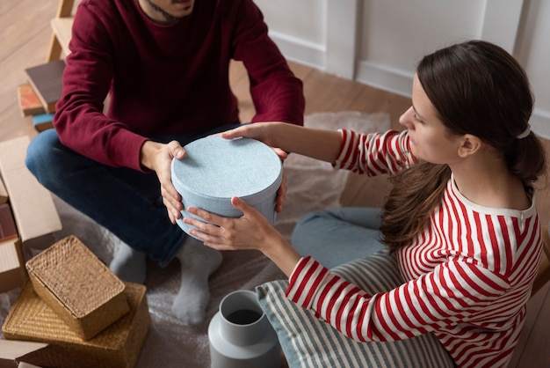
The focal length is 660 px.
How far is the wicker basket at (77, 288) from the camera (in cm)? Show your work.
Endpoints: (42, 251), (114, 323)
Actual size ≈ 23.3 cm
Size in the image = √((114 − 42)² + (323 − 251)²) = 102 px
Depth = focal length × actual size ÷ size in the image = 660 × 23.3 ÷ 102 = 150.8 cm
